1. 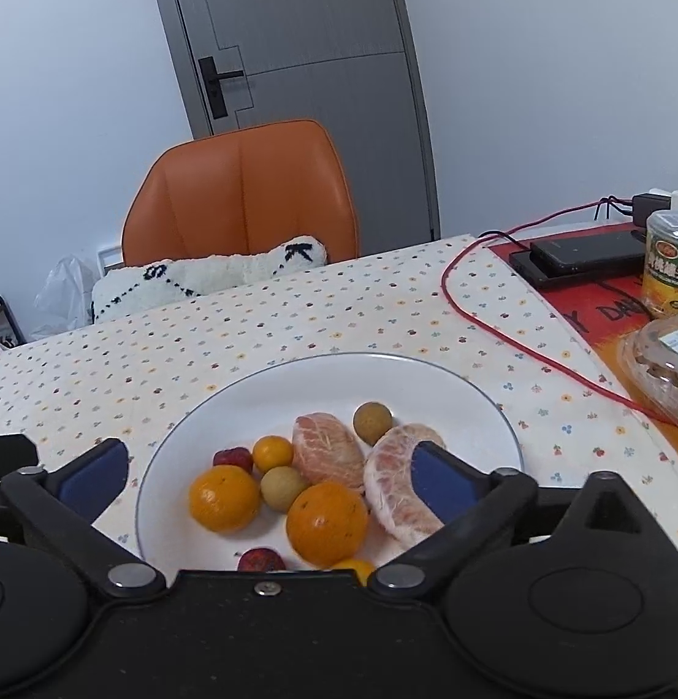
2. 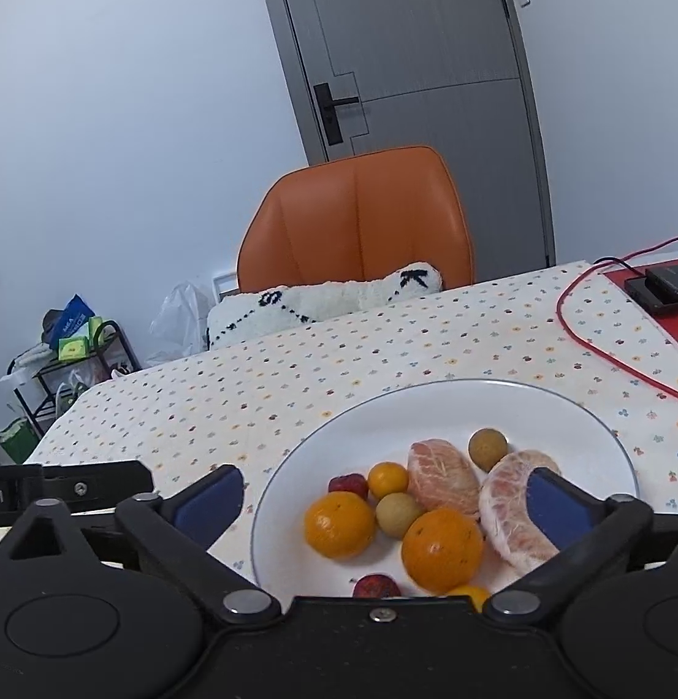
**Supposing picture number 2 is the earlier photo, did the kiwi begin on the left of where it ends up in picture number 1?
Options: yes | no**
no

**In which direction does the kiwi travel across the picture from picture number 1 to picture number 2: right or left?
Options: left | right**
right

